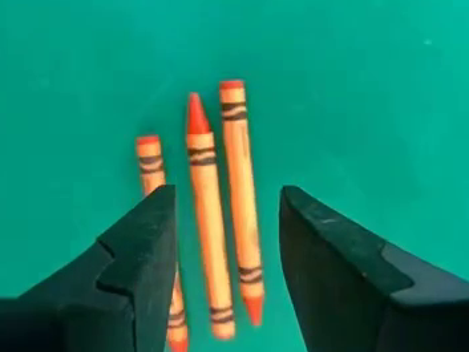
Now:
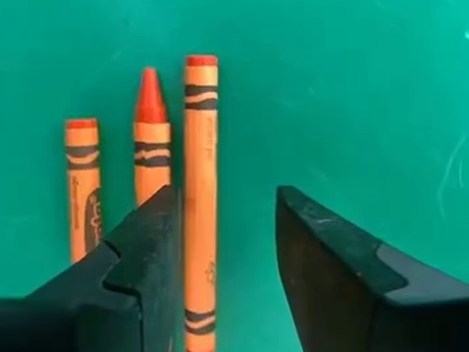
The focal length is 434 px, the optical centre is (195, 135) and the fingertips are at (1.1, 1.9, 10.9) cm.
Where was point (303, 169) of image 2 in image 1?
[323, 161]
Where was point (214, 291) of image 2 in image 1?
[259, 252]
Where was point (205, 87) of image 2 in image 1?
[236, 103]
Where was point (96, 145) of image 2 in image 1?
[160, 154]
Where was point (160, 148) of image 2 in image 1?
[207, 151]
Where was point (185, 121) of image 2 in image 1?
[224, 130]
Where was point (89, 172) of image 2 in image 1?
[157, 174]
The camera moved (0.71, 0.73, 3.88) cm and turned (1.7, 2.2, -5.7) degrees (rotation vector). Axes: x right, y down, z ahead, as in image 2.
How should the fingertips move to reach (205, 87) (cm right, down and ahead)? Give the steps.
In image 1: (236, 103)
Lens distortion: small
With the camera's turn undone = (236, 103) rotated by (-1.7, -2.2, 5.7) degrees = (222, 119)
Disparity in y = 119 - 87 = 32 px
Pixels from centre = 119 - 135 = -16 px
Depth = (focal length * move down - pixels from centre * move ahead) / disparity = (434 * 0.73 - (-16) * 3.88) / 32 = (316.82 - (-62.08)) / 32 = 378.9 / 32 = 11.8 cm
Right of the camera = (x - centre x) * depth / focal length = (205 - 195) * 11.8 / 434 = 0.3 cm
Down from the camera = (y - centre y) * depth / focal length = (87 - 135) * 11.8 / 434 = -1.3 cm
From the fingertips = (right, down, depth) - fingertips = (0.3, -1.3, 11.8) - (1.1, 1.9, 10.9) = (-0.8, -3.2, 0.9) cm
Between the fingers? no
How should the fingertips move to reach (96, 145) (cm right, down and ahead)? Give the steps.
In image 1: (160, 154)
Lens distortion: small
With the camera's turn undone = (160, 154) rotated by (-1.7, -2.2, 5.7) degrees = (141, 163)
Disparity in x = 141 - 96 = 45 px
Pixels from centre = 141 - 195 = -54 px
Depth = (focal length * move right - pixels from centre * move ahead) / disparity = (434 * 0.71 - (-54) * 3.88) / 45 = (308.14 - (-209.52)) / 45 = 517.66 / 45 = 11.5 cm
Right of the camera = (x - centre x) * depth / focal length = (96 - 195) * 11.5 / 434 = -2.6 cm
Down from the camera = (y - centre y) * depth / focal length = (145 - 135) * 11.5 / 434 = 0.3 cm
From the fingertips = (right, down, depth) - fingertips = (-2.6, 0.3, 11.5) - (1.1, 1.9, 10.9) = (-3.7, -1.6, 0.6) cm
Between the fingers? maybe
